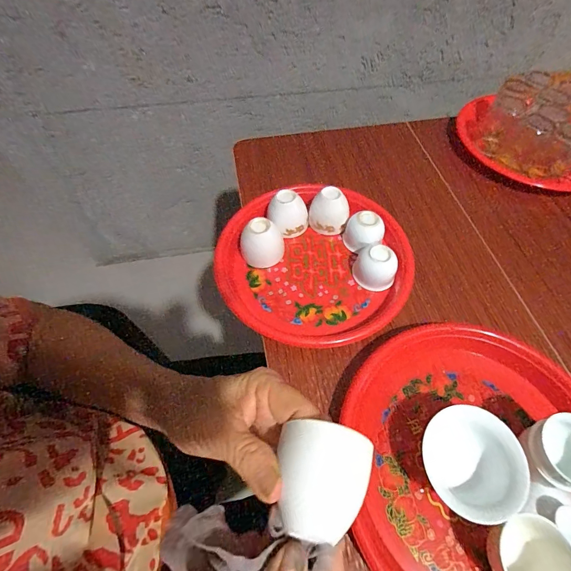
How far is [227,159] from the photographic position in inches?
34.22

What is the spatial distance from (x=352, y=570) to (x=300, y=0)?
819 millimetres

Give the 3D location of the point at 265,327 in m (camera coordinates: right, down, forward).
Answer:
(-0.020, 0.045, 0.393)

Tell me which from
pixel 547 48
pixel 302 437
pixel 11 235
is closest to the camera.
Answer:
pixel 302 437

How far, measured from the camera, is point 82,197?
3.111 feet

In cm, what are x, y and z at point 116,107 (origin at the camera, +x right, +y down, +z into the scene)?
(-35.0, -37.6, 73.6)

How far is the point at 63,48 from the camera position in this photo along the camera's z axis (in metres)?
0.65

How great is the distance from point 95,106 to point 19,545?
0.76 meters

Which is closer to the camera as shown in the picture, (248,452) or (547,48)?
(248,452)

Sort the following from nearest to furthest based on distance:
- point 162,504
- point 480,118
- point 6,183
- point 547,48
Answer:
point 162,504 → point 480,118 → point 547,48 → point 6,183

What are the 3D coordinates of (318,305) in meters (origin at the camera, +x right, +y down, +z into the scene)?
(0.041, 0.023, 0.419)

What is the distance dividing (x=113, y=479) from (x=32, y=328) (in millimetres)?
163

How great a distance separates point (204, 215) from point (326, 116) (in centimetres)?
45.1

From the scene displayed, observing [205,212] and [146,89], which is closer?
[146,89]

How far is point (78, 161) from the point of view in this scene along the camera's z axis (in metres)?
0.83

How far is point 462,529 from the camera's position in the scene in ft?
0.99

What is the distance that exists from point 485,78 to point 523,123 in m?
0.36

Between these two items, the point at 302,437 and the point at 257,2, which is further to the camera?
the point at 257,2

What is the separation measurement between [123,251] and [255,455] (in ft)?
3.46

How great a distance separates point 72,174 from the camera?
875mm

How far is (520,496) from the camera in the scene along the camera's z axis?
0.27 m

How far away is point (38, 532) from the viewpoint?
0.843ft

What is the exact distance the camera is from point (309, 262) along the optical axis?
453 mm
